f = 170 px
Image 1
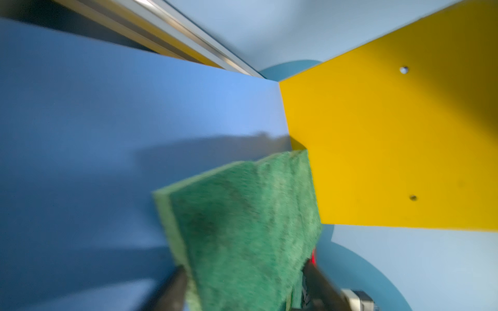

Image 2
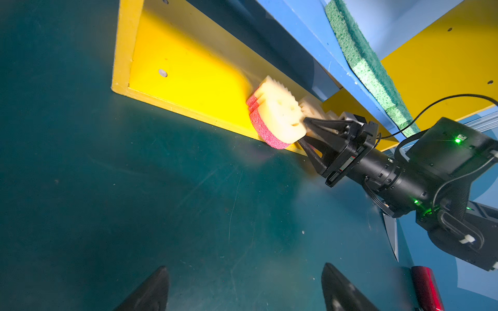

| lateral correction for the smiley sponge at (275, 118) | Right |
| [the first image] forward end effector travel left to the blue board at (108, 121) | 1.7 centimeters |
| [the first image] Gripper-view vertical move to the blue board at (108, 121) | Up |
